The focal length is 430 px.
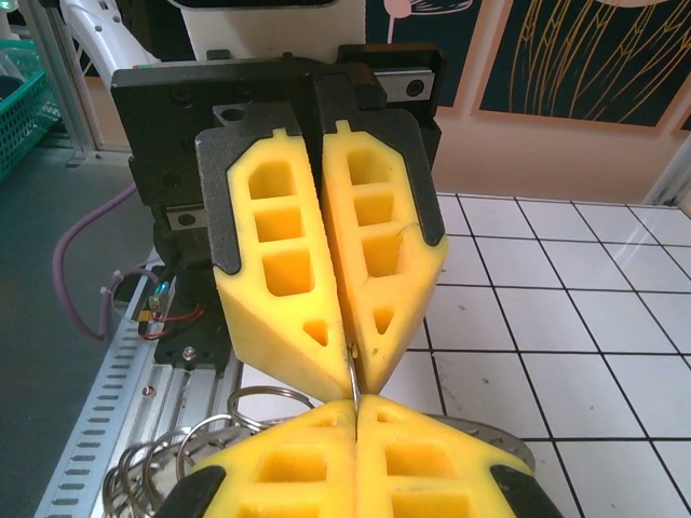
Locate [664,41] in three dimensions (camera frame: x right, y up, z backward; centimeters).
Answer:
(46.6, 32.4, -61.7)

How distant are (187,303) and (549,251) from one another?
1.607 ft

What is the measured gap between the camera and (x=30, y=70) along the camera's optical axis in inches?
26.75

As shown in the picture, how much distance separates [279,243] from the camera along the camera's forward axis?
95mm

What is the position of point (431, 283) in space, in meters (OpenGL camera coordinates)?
(0.020, -0.005, -0.100)

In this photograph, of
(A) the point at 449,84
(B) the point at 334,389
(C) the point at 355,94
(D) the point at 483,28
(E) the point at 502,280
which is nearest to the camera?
(B) the point at 334,389

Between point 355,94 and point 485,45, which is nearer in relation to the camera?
point 355,94

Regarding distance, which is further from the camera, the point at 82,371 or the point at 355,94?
the point at 82,371

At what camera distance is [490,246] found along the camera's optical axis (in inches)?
23.78

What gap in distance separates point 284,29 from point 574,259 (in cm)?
59.6

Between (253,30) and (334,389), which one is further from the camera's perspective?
(253,30)

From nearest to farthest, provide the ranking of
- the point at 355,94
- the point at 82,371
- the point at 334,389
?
the point at 334,389
the point at 355,94
the point at 82,371

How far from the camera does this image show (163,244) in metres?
0.37

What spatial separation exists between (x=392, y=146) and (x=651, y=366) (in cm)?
51.8

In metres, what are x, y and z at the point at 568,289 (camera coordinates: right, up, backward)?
(0.292, -0.034, -0.555)

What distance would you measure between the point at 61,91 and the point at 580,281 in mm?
779

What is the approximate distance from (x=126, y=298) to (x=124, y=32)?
0.881ft

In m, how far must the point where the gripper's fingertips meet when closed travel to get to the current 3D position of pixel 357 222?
0.05

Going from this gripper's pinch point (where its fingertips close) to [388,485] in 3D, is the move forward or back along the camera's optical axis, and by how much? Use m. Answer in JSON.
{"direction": "back", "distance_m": 0.034}

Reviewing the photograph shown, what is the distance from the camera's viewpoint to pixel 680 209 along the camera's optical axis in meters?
0.76

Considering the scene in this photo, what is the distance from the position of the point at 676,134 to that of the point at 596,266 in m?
0.33

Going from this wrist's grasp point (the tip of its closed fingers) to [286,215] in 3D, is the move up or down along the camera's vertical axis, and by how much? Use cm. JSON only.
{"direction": "up", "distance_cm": 4.6}

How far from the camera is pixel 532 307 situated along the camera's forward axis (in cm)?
52.5

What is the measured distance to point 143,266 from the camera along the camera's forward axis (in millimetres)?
513

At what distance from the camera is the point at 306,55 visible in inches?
5.05

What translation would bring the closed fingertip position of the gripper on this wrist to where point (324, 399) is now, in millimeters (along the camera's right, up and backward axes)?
(-7, 4, -3)

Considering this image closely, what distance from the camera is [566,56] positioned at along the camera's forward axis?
2.055ft
